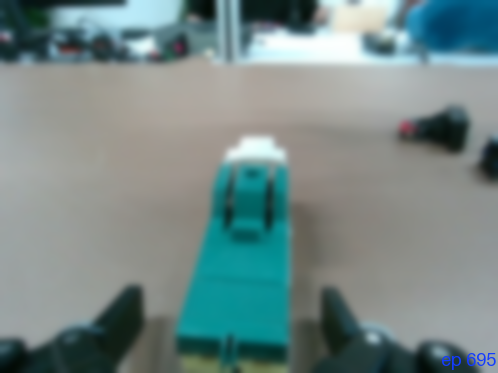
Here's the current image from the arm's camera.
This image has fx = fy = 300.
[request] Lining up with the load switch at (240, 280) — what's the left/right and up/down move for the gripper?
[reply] Right 0.6 centimeters, up 2.5 centimeters
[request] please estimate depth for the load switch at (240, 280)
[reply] About 13.2 centimeters
